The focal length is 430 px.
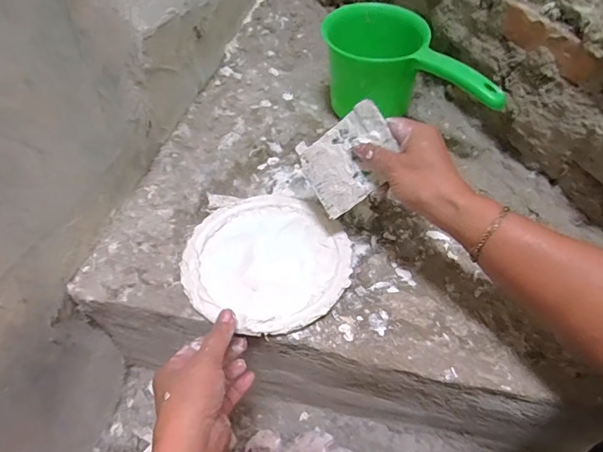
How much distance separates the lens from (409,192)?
0.37 m

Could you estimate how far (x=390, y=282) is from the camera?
1.519ft

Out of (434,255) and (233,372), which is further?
(434,255)

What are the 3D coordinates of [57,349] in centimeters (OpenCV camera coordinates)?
(-24.7, 12.7, 47.4)

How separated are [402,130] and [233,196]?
242 mm

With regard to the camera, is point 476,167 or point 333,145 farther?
point 476,167

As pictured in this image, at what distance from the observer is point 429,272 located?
0.47 metres

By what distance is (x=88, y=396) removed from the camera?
21.64 inches

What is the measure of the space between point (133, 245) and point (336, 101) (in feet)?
1.06

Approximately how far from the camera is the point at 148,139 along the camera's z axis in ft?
1.83

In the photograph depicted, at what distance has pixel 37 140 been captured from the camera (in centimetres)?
39.1

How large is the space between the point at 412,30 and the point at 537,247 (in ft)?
1.19

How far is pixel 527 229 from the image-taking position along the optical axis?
1.081 ft

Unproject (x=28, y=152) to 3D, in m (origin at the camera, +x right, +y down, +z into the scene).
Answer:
(-0.222, -0.061, 0.385)

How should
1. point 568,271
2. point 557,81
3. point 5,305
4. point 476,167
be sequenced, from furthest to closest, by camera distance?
point 476,167 > point 557,81 > point 5,305 > point 568,271

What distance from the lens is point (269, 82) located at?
69.0 centimetres

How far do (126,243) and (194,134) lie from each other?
0.19m

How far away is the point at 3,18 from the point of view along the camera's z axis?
342mm

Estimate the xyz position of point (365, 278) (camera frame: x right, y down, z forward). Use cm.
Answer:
(7.1, 5.8, 46.8)

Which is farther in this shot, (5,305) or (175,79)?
(175,79)

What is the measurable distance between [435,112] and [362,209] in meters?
0.21

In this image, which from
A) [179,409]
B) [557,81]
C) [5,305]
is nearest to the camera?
[179,409]

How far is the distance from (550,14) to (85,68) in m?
0.47
